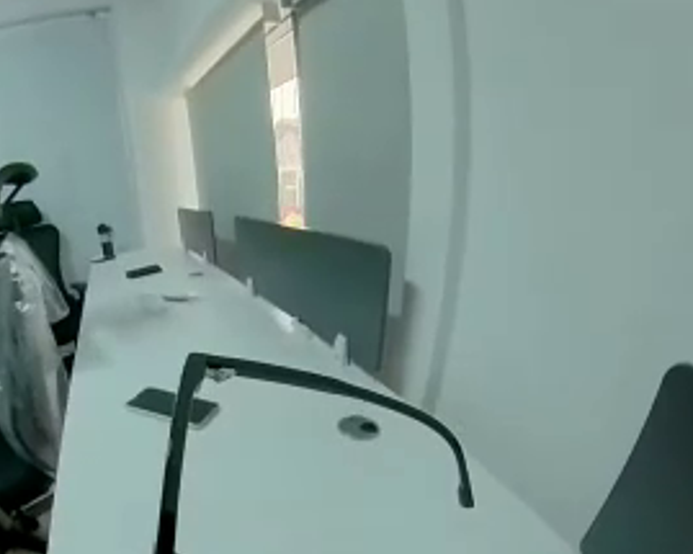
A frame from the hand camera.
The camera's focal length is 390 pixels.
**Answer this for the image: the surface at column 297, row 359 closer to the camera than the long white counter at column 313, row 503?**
no

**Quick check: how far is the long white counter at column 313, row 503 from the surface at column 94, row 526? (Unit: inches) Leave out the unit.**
11.1

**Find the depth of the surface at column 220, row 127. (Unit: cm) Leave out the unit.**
192.1

